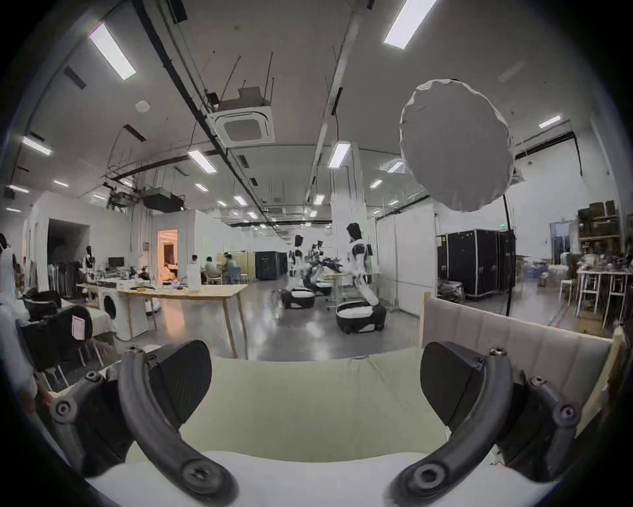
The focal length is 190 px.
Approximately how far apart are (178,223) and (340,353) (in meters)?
7.37

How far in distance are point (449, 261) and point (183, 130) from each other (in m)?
8.40

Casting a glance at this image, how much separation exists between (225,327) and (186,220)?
17.681ft

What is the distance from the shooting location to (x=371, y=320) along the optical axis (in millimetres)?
2387

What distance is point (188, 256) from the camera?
19.543 ft

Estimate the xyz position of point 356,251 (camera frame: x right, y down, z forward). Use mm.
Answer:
(539, -28, 2491)

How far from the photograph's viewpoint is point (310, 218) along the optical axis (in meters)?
8.80

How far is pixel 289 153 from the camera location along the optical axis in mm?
6524

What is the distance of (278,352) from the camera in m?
2.03

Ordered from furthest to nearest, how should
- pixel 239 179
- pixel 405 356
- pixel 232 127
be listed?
pixel 239 179 > pixel 232 127 > pixel 405 356

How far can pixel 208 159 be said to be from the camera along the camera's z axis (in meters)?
3.60

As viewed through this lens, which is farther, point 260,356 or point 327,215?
point 327,215

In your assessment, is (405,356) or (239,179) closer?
(405,356)

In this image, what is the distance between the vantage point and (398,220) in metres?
3.22

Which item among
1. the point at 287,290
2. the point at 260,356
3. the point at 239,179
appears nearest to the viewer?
the point at 260,356

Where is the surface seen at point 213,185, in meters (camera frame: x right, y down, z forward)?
(-4.709, -3.088, 7.342)

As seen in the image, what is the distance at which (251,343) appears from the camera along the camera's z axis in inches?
89.92

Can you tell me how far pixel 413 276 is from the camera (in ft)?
9.30

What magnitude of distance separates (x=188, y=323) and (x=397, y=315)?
385.8 cm

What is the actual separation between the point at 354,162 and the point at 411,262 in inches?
186.24

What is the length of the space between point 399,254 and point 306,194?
252.33 inches

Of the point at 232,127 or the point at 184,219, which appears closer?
the point at 232,127

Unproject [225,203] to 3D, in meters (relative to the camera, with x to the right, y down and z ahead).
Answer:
(-4.277, -2.336, 7.893)
